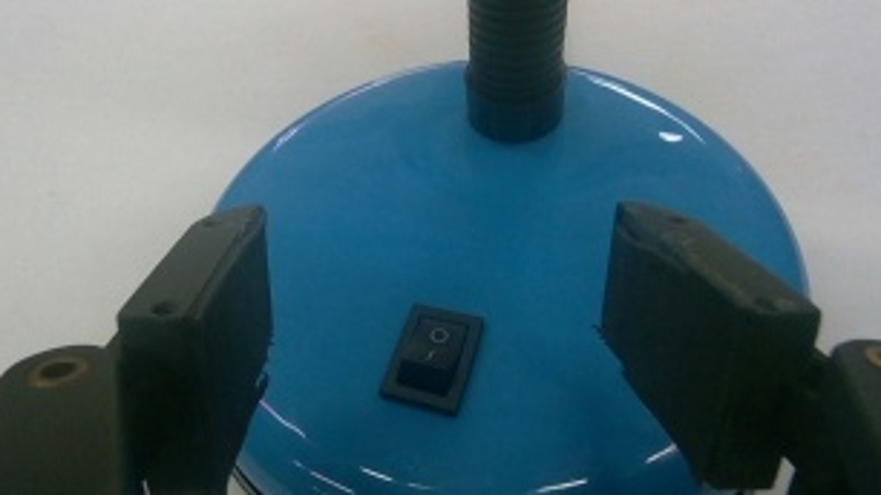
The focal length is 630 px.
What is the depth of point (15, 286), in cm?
18.0
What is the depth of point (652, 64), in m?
0.212
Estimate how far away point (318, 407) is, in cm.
12.0
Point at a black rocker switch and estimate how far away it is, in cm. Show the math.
Location: (439, 341)
Opposite edges: (419, 403), (445, 311)
Apparent size = √((445 − 419)² + (403 − 311)²) = 96 px
True size ≈ 1.9 cm
Distance = focal length × true size ÷ apparent size = 630 × 1.9 ÷ 96 = 12.5 cm
